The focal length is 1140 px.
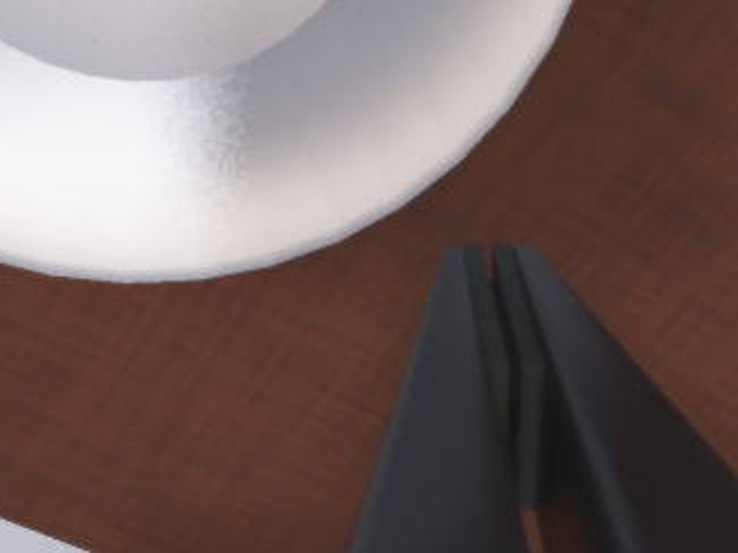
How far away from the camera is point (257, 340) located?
0.777ft

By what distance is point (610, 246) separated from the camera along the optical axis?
9.08 inches

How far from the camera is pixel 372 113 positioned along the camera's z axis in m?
0.198

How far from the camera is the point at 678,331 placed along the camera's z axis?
24.3cm

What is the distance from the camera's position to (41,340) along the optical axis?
233mm

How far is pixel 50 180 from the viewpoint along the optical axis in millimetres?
200

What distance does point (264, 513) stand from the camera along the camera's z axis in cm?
26.2
